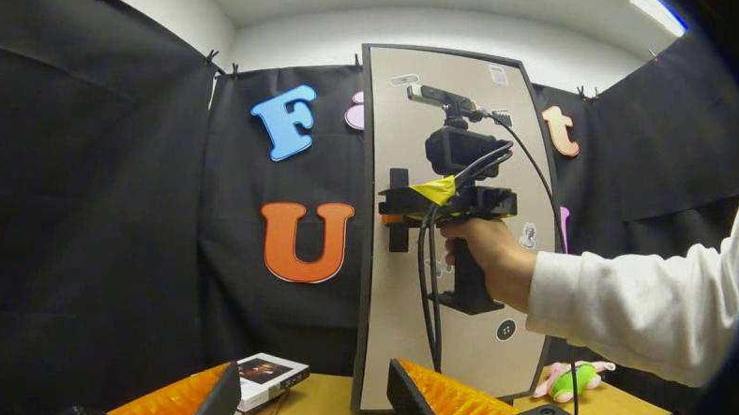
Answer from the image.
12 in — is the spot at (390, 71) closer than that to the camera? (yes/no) No.
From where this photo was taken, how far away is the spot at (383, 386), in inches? 17.0 in.
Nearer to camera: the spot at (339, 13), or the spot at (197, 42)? The spot at (197, 42).
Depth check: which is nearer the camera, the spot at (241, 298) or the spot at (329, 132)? The spot at (241, 298).
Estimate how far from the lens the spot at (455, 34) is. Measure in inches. 58.3 in.
